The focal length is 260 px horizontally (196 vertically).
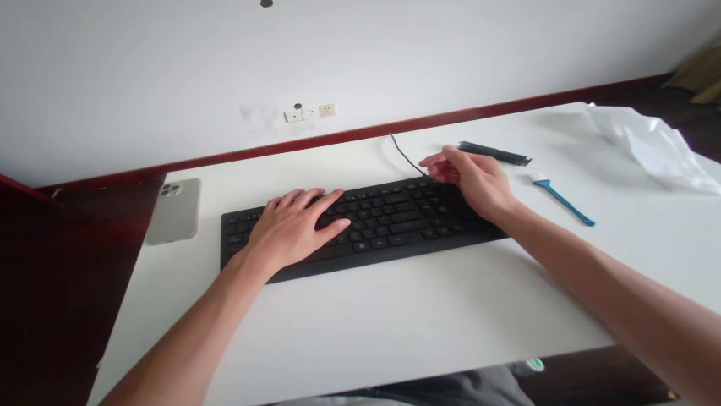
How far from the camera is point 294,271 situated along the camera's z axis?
359 mm

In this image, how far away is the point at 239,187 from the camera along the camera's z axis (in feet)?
1.500

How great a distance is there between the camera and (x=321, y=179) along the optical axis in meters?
0.477

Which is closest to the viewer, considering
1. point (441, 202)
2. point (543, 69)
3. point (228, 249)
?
point (228, 249)

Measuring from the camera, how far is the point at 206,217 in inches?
16.34

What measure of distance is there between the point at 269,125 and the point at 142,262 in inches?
42.58

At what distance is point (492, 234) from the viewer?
0.405m

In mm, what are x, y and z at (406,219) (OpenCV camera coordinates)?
(62, 28, 403)

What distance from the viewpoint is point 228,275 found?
302mm

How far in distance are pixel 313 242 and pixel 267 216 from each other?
0.276 feet

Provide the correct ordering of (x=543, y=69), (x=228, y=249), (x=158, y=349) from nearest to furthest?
(x=158, y=349), (x=228, y=249), (x=543, y=69)

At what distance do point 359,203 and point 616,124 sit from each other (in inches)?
19.25

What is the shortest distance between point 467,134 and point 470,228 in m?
0.258

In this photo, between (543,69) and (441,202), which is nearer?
(441,202)

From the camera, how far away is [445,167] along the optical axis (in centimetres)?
40.5

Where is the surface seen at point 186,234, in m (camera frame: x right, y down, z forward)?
(-0.283, 0.071, 0.398)

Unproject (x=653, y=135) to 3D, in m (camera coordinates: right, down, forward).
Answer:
(0.460, -0.150, 0.496)

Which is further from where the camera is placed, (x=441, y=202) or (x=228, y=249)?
(x=441, y=202)

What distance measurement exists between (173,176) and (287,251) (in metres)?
0.362

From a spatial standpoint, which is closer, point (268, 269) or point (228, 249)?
point (268, 269)

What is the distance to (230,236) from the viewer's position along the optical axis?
14.87 inches

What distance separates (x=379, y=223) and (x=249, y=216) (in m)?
0.198

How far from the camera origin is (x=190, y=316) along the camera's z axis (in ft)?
0.913
